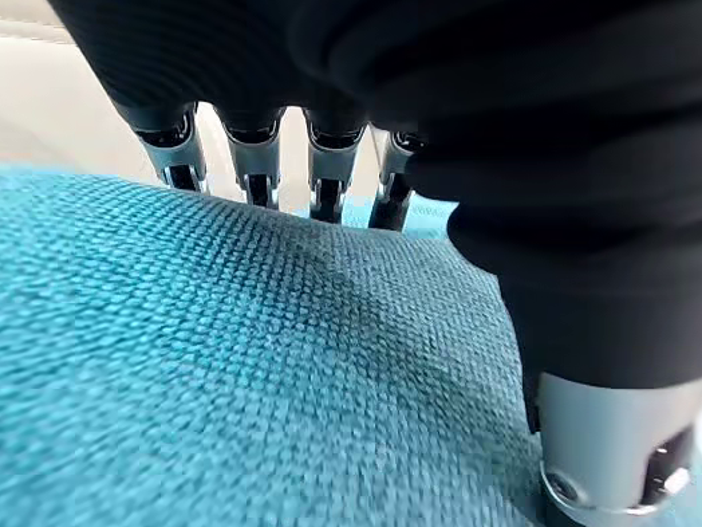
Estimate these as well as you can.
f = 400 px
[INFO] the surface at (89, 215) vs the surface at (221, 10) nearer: surface at (221, 10)
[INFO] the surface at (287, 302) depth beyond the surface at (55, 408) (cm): 3.1
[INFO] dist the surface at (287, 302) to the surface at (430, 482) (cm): 5.1
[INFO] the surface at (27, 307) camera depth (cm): 7.7
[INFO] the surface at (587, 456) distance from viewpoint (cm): 7.1
